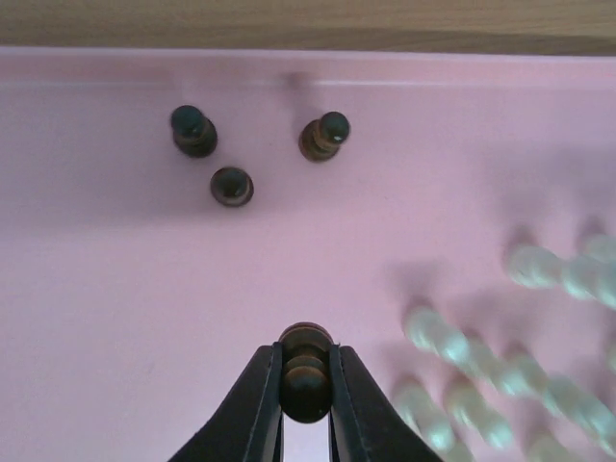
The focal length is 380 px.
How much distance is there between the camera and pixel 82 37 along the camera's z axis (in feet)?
0.437

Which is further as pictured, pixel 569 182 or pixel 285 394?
pixel 569 182

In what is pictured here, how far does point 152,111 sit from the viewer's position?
0.445 ft

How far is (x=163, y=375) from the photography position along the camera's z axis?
5.54 inches

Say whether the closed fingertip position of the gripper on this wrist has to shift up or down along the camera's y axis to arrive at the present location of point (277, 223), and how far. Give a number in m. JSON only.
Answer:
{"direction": "up", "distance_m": 0.038}

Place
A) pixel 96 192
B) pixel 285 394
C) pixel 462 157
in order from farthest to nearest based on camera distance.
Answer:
1. pixel 462 157
2. pixel 96 192
3. pixel 285 394

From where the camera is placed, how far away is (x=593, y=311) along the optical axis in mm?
173

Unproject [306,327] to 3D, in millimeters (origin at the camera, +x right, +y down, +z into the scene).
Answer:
(1, 26, 103)

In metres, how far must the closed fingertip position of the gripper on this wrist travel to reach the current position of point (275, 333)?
0.054

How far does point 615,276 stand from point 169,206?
155mm

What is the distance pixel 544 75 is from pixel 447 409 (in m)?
0.149

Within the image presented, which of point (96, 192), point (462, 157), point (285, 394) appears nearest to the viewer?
point (285, 394)

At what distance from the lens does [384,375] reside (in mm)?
156

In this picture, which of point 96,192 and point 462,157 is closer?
point 96,192

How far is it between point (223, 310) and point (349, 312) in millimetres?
50

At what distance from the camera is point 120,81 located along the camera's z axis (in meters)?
0.132

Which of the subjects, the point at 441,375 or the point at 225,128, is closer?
the point at 225,128

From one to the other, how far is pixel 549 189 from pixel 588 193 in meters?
0.021

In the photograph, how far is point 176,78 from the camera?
0.134 metres

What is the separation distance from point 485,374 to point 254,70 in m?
0.146

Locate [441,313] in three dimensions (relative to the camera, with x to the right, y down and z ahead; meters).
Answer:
(0.058, 0.034, 0.160)

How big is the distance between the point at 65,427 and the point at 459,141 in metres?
0.188

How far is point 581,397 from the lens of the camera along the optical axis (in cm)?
13.8

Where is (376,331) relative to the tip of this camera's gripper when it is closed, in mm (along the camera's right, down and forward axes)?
(29, 6, 60)

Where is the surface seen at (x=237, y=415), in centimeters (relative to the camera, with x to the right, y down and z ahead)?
(-1.1, 2.9, 6.0)

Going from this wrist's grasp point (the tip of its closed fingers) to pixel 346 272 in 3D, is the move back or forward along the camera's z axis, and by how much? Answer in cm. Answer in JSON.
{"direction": "forward", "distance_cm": 5.6}

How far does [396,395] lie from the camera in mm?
157
